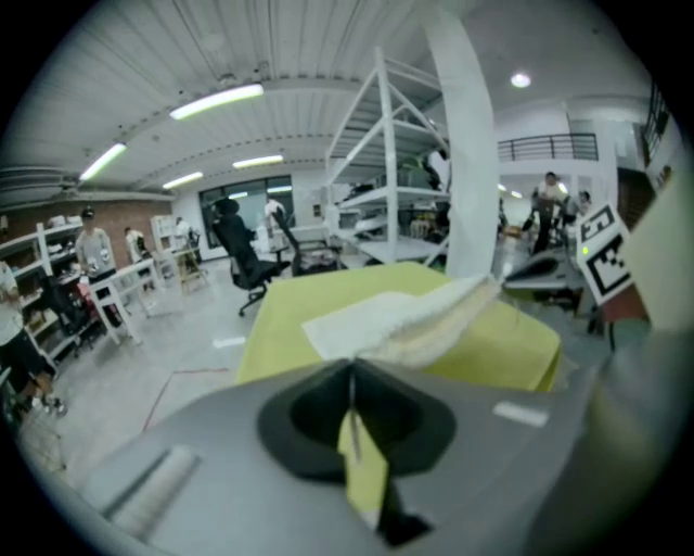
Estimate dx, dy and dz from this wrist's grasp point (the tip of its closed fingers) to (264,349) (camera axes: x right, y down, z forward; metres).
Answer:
(-0.170, 0.081, 0.164)

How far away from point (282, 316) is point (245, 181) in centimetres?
555.5

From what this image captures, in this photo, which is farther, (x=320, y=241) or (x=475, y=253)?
(x=320, y=241)

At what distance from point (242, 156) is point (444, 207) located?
5.36m

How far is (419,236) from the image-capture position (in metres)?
3.95

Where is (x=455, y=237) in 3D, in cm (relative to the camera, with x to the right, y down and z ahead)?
(69.7, -27.0, 93.8)

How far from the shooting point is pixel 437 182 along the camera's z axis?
3.402 ft

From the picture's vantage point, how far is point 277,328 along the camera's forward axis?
0.33 metres

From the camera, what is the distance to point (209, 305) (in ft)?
5.89

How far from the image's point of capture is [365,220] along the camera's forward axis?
149.1 cm

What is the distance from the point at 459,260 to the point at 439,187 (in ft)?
2.11

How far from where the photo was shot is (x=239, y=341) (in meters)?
1.19

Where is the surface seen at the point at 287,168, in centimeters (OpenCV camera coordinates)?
(-182.6, -325.4, 412.4)

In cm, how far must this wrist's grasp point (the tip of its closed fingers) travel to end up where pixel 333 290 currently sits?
39.0

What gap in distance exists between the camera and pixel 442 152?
1.00 meters

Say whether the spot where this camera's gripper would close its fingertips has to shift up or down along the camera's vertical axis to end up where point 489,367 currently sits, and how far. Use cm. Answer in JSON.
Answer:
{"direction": "down", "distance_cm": 9.1}

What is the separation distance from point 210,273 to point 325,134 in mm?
4359

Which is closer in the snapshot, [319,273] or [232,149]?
[319,273]

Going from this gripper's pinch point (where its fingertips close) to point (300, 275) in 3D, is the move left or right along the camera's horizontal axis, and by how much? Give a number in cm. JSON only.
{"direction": "left", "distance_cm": 42.0}

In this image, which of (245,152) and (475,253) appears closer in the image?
(475,253)

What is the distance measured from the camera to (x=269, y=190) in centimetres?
425.5

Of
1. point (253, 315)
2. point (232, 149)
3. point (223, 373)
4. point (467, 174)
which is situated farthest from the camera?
point (232, 149)

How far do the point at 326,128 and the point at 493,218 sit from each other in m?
3.83

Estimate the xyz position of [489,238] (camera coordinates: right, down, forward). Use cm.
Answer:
(89.2, -25.6, 83.3)

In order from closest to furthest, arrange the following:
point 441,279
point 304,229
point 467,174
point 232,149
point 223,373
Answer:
point 441,279 → point 467,174 → point 223,373 → point 304,229 → point 232,149

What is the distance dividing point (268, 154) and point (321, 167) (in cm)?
157.3

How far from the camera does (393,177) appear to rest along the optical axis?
79.7 centimetres
